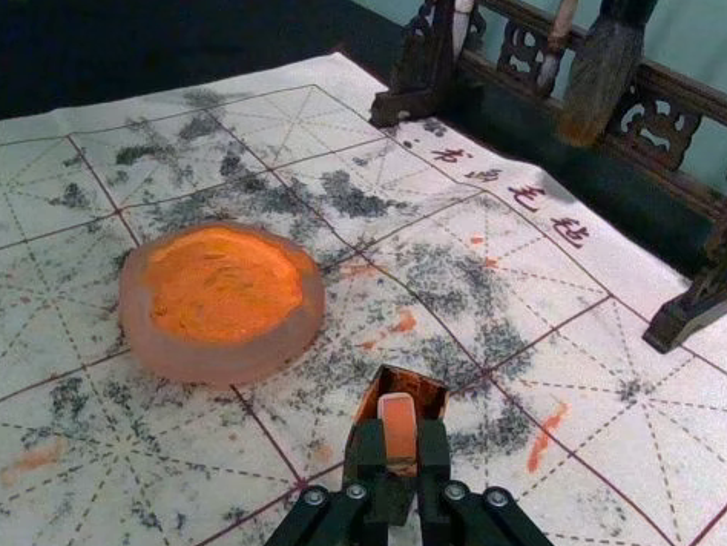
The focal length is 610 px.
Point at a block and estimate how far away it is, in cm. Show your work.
Position in the image: (399, 431)
Edge pixels: (396, 393), (396, 473)
Size in pixels = 473 - 393 = 80 px
Physical size: about 2.0 cm
Distance = focal length * physical size / size in pixels = 610 * 2.0 / 80 = 15.2 cm
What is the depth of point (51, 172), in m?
0.366
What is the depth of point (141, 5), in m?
0.609
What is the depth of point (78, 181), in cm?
36.2
